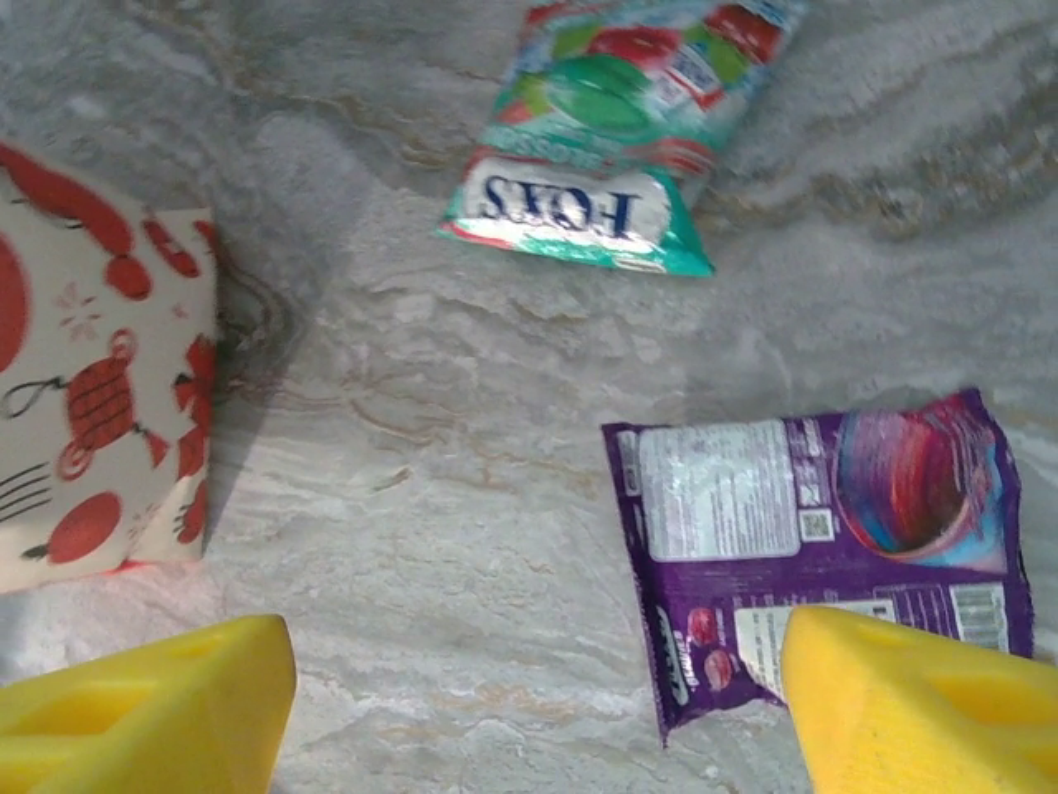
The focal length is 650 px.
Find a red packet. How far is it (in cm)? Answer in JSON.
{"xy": [108, 280], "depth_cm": 26.4}
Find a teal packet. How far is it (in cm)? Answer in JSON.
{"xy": [622, 98], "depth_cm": 27.7}
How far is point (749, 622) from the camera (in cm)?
25.3
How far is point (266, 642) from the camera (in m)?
0.086
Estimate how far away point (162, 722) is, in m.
0.063
